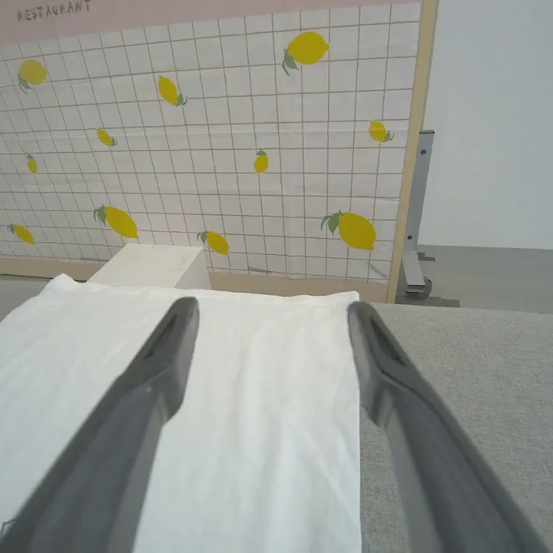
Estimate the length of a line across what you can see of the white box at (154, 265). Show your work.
Actual size ≈ 25.1 cm
Edges: (106, 263), (206, 268)
Apparent size = √((206 − 106)² + (268 − 263)²) = 100 px
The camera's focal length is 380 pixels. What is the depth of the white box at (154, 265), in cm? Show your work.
Depth = focal length × actual size / apparent size = 380 × 25.1 / 100 = 95.4 cm
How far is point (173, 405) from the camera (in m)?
0.09
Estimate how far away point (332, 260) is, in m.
0.90
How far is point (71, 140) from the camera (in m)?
0.89
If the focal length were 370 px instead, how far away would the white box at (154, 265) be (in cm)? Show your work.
Depth = focal length × actual size / apparent size = 370 × 25.1 / 100 = 92.9 cm
